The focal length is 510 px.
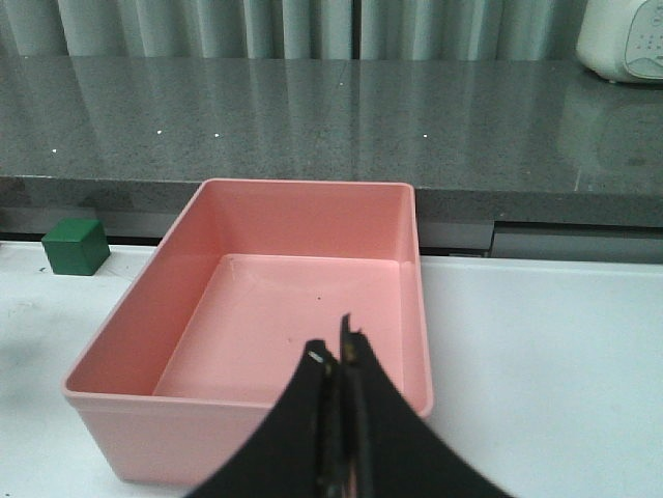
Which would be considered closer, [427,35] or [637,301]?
[637,301]

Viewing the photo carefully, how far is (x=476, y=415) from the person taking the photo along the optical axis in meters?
0.427

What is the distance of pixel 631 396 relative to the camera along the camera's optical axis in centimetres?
44.2

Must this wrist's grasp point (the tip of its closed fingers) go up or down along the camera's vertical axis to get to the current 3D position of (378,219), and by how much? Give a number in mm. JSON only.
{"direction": "up", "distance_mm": 52}

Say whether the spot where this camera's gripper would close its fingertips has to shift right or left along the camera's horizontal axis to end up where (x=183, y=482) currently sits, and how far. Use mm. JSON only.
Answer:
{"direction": "left", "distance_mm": 107}

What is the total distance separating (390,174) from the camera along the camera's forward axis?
2.010 ft

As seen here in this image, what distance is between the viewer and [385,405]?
0.084 metres

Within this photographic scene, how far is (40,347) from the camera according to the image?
1.664ft

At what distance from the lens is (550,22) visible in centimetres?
105.1

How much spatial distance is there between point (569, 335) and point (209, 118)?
1.913 ft

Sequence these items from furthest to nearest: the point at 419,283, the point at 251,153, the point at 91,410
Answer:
the point at 251,153, the point at 419,283, the point at 91,410

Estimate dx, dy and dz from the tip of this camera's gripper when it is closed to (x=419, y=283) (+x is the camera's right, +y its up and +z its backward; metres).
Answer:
(0.071, -0.006, -0.297)

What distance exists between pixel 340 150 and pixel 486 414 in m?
0.381

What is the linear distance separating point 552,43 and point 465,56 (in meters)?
0.177

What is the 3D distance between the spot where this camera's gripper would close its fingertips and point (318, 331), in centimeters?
39.9

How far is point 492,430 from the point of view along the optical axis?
415 millimetres

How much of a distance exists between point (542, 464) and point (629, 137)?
506mm

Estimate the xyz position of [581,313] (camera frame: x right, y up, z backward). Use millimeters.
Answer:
(263, -80, -533)

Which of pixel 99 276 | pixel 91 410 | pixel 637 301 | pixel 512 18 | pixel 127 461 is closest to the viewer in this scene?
pixel 91 410

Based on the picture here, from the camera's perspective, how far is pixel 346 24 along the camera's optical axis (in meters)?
1.098

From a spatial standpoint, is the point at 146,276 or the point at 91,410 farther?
the point at 146,276

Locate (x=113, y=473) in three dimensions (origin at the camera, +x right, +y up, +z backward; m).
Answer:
(-0.162, -0.178, -0.388)

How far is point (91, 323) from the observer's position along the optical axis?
0.534 meters

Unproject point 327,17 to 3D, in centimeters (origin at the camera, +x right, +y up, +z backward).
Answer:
(-0.1, 47.0, -109.8)

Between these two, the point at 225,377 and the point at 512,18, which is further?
the point at 512,18
